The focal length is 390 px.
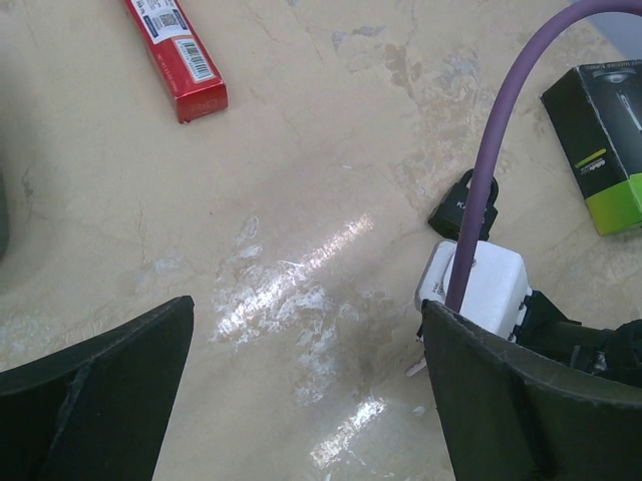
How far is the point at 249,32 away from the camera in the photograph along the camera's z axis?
420 millimetres

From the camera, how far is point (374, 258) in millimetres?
373

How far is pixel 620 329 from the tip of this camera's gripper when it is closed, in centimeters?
18.6

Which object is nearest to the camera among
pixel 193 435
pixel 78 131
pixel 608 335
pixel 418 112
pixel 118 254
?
pixel 608 335

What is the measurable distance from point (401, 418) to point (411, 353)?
0.184 ft

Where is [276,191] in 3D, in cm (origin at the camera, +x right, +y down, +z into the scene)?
(-4.9, -4.9, 37.3)

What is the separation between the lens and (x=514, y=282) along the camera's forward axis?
0.652 ft

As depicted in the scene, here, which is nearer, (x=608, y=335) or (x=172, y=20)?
(x=608, y=335)

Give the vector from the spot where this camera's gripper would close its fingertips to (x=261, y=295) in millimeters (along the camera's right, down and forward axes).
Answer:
(-50, 21, 195)

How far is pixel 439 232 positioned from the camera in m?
0.390

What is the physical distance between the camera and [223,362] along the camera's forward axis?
0.323 metres

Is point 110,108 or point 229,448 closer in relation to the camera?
point 229,448

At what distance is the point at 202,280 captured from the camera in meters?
0.338

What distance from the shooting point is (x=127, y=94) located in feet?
1.227

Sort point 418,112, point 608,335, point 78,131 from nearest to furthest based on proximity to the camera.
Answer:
point 608,335
point 78,131
point 418,112

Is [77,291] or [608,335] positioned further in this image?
[77,291]

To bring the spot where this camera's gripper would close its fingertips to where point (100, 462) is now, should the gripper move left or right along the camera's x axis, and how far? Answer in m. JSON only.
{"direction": "left", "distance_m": 0.043}

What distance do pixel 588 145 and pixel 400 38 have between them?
0.792 feet

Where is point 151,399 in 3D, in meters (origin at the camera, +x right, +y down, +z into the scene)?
(-0.051, 0.045, 0.112)

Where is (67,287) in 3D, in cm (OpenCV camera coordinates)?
(-21.2, 3.6, 31.7)

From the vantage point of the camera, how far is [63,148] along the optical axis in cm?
34.8

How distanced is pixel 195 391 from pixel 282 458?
88mm

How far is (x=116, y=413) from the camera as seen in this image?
0.093 meters

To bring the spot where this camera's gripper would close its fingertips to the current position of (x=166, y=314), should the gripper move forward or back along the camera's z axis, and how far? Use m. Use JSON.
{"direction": "back", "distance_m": 0.026}

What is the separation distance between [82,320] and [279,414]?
0.176m

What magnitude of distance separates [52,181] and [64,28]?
0.166 metres

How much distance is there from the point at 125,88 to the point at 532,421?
425 millimetres
